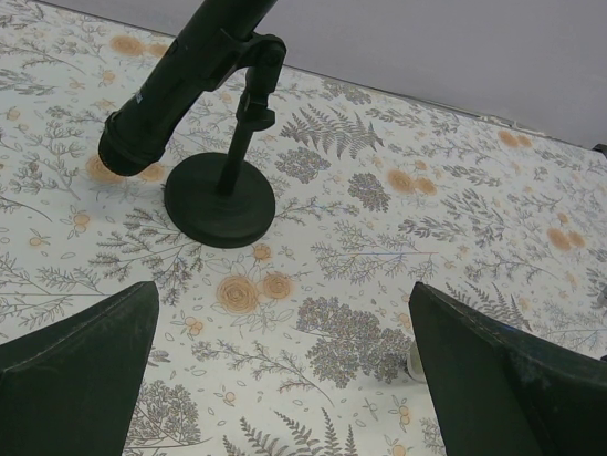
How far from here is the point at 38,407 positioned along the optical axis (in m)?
0.076

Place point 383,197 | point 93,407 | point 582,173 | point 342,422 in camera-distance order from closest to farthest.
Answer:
point 93,407 < point 342,422 < point 383,197 < point 582,173

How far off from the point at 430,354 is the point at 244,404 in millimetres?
256

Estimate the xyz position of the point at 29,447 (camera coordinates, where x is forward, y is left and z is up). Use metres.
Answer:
(0.074, 0.049, -0.039)

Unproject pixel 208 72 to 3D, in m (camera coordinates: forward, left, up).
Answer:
(0.300, 0.066, 0.107)

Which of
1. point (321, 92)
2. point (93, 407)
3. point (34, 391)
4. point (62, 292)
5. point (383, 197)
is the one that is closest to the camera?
point (34, 391)

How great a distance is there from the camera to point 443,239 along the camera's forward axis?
0.546 meters

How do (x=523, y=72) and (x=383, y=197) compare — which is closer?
(x=383, y=197)

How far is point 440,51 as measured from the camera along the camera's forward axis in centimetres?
67.2

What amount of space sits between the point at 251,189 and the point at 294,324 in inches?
5.80

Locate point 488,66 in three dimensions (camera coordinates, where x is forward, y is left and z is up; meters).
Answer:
(0.704, -0.294, 0.256)

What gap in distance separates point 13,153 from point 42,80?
10.7 cm

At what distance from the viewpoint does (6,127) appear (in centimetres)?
40.9

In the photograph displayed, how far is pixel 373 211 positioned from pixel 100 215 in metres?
0.303

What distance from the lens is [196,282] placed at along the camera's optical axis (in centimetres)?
39.2

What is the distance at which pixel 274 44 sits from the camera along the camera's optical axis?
31.1 centimetres

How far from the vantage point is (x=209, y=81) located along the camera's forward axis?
0.305 meters

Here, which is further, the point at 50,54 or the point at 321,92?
the point at 321,92

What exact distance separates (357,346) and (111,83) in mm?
397

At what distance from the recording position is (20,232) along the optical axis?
0.358 m

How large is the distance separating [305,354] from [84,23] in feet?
1.570

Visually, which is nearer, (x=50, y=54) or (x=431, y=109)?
(x=50, y=54)

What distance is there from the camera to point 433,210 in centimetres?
57.1
